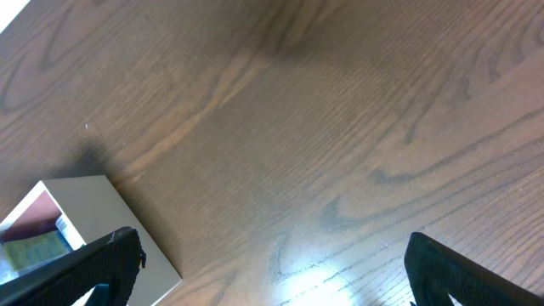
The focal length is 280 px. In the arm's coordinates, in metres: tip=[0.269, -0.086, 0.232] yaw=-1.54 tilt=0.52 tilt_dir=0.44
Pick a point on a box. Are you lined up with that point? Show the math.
Box: pixel (76, 204)
Going straight down, the gripper lands at: (315, 189)
Gap right in the picture ≈ -0.274 m
Gap up in the picture ≈ -0.019 m
Picture right, in the arm's axes = (cos(yaw), sin(yaw)) = (cos(-1.54), sin(-1.54)) = (0.031, -1.000)
Picture up, in the arm's axes = (-sin(yaw), cos(yaw)) = (1.000, 0.031)
Move = gap right * picture right + gap up * picture up = -0.274 * (0.031, -1.000) + (-0.019) * (1.000, 0.031) = (-0.027, 0.273) m
Goal = tip + move = (0.269, -0.086) + (-0.027, 0.273) = (0.242, 0.187) m
Distance to move = sqrt((-0.027)^2 + 0.273^2) = 0.274 m
Lined up (within 0.02 m)? 0.274 >= 0.02, so no
